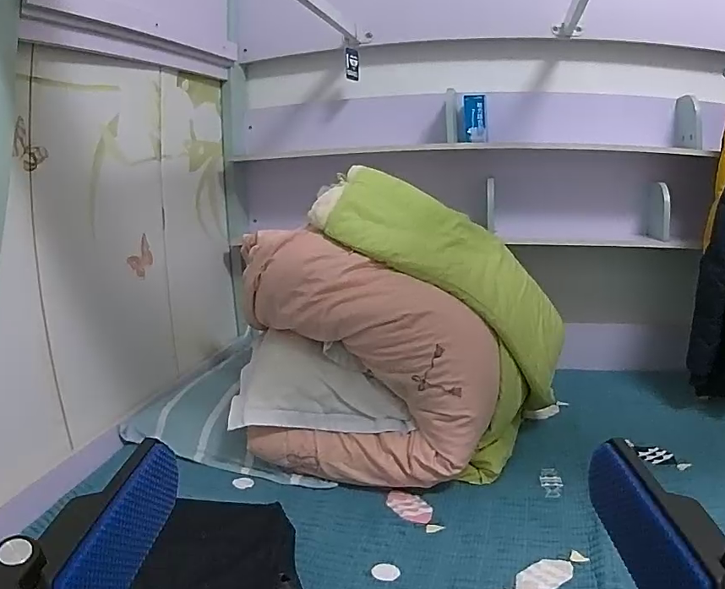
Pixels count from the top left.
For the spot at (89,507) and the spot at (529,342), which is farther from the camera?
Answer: spot at (529,342)
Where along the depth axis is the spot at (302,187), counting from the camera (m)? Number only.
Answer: 1.42
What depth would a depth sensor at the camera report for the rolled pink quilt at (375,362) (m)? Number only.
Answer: 0.90
